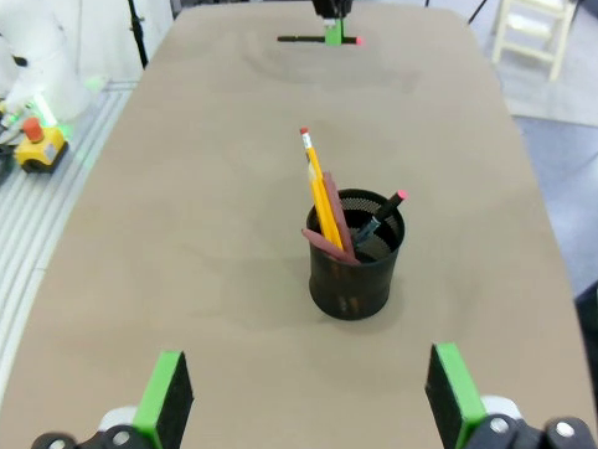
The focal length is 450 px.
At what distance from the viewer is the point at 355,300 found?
39.8 cm

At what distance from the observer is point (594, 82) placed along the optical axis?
2.43 metres

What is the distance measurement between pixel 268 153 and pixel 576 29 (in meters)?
3.58

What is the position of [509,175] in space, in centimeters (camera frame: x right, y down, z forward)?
(27.6, -6.5, 54.8)

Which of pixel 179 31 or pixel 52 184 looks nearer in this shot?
pixel 52 184

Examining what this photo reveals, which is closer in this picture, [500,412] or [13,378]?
[500,412]

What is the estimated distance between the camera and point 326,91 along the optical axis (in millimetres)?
669

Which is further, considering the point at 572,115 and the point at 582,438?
the point at 572,115

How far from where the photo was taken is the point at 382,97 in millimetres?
656

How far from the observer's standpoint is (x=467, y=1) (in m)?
3.06

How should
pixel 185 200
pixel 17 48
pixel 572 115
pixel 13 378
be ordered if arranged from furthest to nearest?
pixel 572 115 > pixel 17 48 > pixel 185 200 > pixel 13 378

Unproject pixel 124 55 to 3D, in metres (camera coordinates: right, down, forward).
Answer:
(-0.786, -0.766, 1.836)

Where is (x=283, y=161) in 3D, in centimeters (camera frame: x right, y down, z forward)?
(-2.0, -8.0, 57.3)

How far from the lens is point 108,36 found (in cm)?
171.3

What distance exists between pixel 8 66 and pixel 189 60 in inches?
67.70

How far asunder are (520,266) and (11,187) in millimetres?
874

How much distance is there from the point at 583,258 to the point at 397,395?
162.4 centimetres

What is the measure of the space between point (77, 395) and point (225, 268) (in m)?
0.20

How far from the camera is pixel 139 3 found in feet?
5.50

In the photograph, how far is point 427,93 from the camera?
660mm

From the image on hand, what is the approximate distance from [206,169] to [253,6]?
49.8 cm

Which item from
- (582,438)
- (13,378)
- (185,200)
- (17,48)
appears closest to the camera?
(582,438)

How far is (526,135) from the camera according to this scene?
2076 mm
